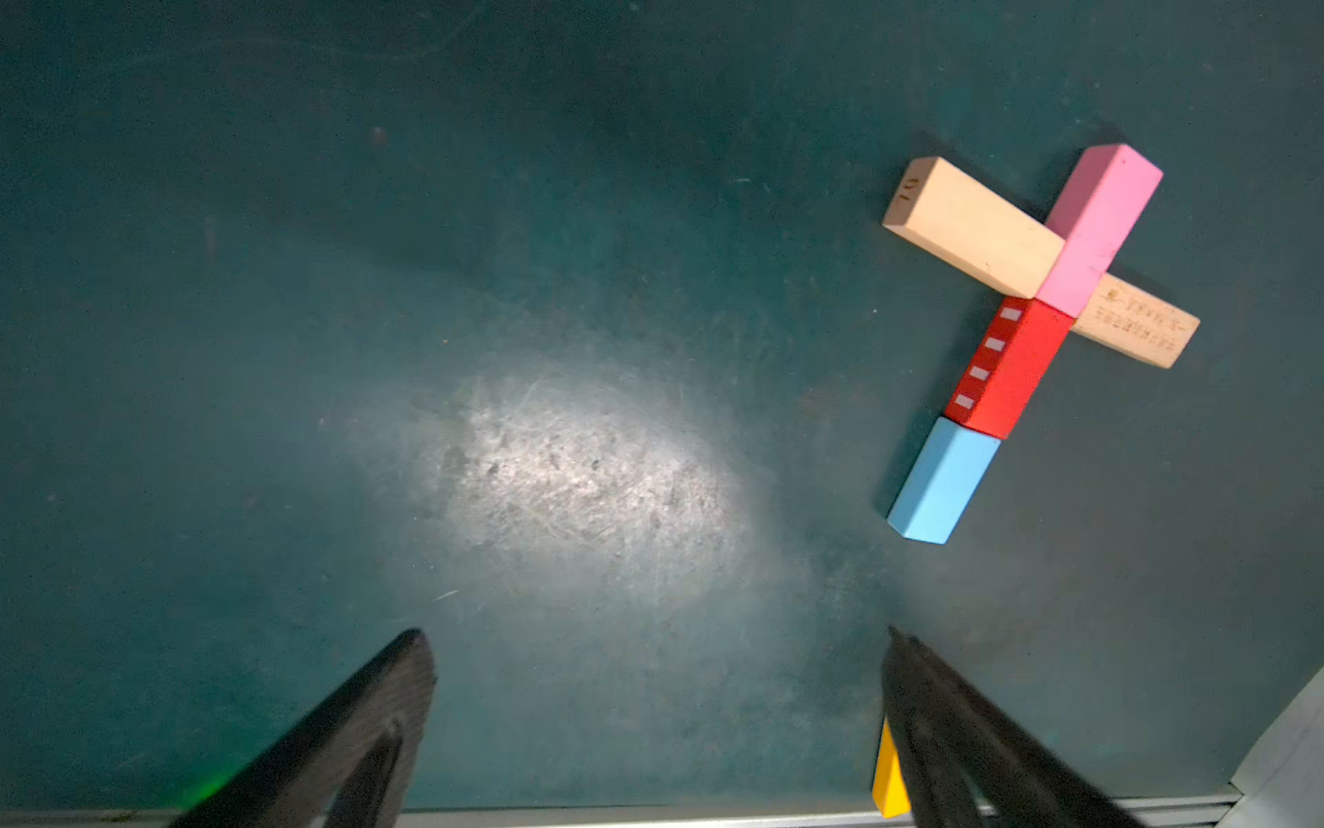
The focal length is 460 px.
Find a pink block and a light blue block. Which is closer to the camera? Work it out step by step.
Pink block: pixel (1114, 179), depth ~ 18.0 cm
Light blue block: pixel (958, 452), depth ~ 21.1 cm
Compare the depths: 18.0 < 21.1
Closer to the camera: pink block
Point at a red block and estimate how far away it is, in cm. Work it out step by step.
Position in the image: (1027, 332)
Endpoints: (978, 350), (1038, 382)
Size in pixels = sqrt((1038 - 978)**2 + (382 - 350)**2) = 68 px
True size ~ 2.9 cm
Depth = focal length * true size / size in pixels = 460 * 2.9 / 68 = 19.6 cm
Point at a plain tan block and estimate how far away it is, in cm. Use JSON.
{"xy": [1128, 320], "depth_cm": 20.6}
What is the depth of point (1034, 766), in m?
0.06
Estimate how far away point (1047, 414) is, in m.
0.23
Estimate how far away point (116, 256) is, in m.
0.14
